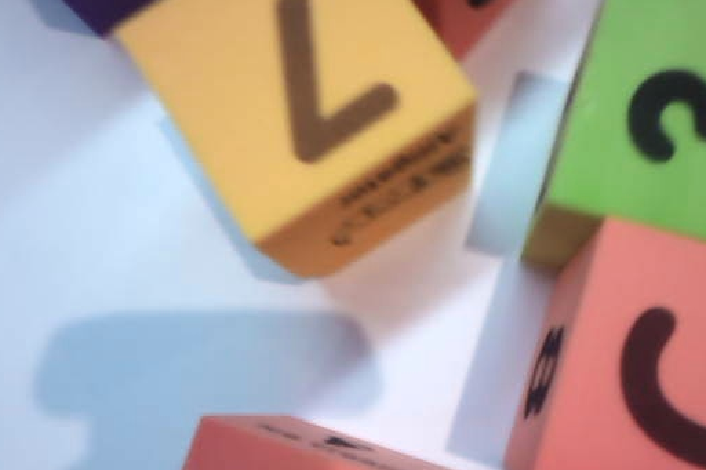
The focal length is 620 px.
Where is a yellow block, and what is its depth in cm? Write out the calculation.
Location: (323, 106)
Endpoints: (203, 164), (423, 22)
Span in the image = sqrt((423 - 203)^2 + (164 - 22)^2) = 262 px
Physical span: about 4.8 cm
Distance from the camera = focal length * physical span / span in the image = 620 * 4.8 / 262 = 11.4 cm
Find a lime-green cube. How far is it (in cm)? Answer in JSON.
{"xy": [702, 130], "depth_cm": 11.0}
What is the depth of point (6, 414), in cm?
16.2
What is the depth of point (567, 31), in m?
0.17
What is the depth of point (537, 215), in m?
0.12
